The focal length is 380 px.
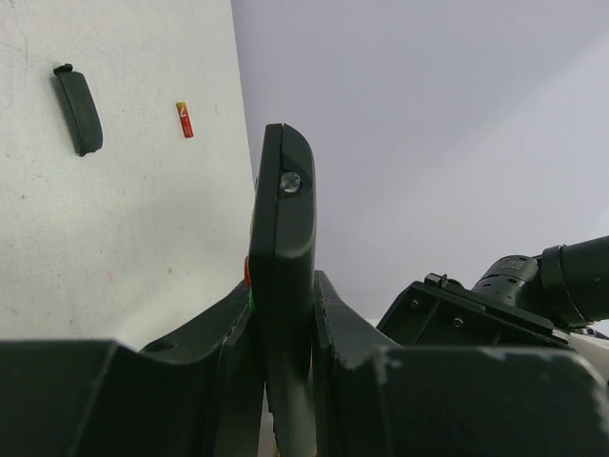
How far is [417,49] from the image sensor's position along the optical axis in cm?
76.0

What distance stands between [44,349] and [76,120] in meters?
0.283

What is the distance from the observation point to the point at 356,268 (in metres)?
0.843

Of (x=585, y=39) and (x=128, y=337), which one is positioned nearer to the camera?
(x=128, y=337)

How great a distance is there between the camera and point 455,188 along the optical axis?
795 millimetres

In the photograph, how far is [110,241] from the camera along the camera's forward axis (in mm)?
307

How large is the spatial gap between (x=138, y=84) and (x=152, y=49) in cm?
6.4

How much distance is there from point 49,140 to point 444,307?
0.930 feet

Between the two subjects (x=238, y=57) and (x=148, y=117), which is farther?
(x=238, y=57)

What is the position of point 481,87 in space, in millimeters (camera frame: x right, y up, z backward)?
(363, 297, -755)

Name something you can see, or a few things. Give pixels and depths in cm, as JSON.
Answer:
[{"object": "black remote control", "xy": [284, 228], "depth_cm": 7.9}]

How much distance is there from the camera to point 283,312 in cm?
8.4

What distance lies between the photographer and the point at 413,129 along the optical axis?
0.784 meters

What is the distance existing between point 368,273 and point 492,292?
0.577 meters

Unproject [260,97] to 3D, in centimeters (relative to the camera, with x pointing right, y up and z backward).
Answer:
(-9.2, 29.3, -80.9)

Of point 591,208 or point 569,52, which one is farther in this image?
point 591,208

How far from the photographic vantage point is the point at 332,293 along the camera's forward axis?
0.369ft

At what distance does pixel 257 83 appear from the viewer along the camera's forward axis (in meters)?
0.806
